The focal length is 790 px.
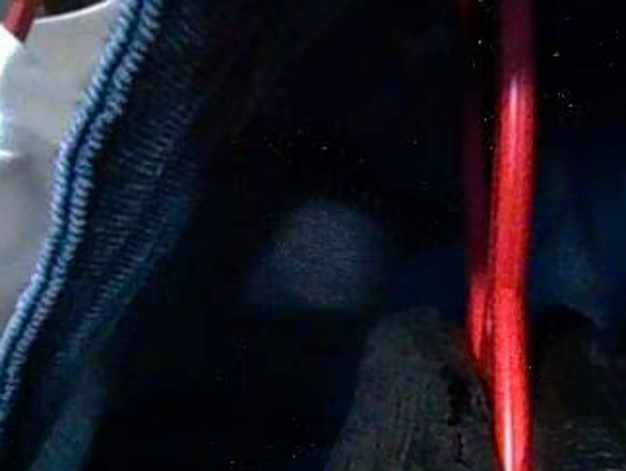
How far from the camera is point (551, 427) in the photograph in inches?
2.52

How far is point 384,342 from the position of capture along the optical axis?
3.11 inches

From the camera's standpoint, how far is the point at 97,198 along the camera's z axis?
0.259ft

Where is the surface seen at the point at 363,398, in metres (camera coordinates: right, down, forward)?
(0.005, 0.015, 0.073)

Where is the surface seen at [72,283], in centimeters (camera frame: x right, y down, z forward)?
(-2.4, 0.5, 8.3)

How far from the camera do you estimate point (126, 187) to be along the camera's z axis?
0.08m

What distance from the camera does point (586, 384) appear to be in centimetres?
6.8

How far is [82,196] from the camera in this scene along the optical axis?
3.06 inches

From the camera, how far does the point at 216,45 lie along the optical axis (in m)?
0.07

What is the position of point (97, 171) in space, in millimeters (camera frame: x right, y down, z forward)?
(-20, -6, 77)

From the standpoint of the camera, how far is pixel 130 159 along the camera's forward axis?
7.8 centimetres

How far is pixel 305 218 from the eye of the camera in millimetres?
125
